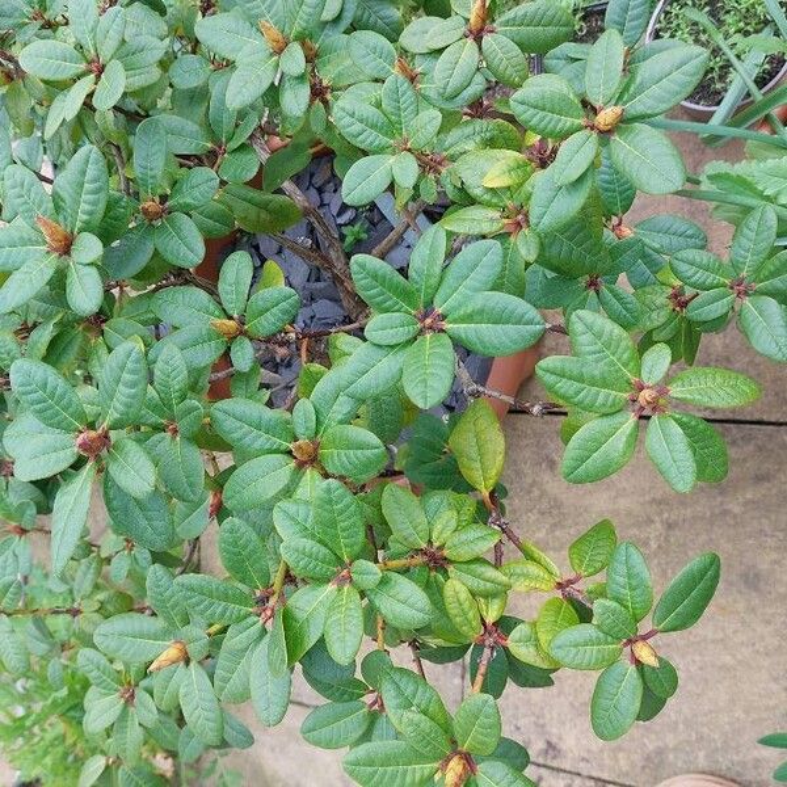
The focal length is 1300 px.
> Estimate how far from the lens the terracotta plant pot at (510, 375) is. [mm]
1247
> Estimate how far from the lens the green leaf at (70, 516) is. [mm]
868
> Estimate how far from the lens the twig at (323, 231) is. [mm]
1164
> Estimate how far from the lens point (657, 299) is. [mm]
974
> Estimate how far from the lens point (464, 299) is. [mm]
878
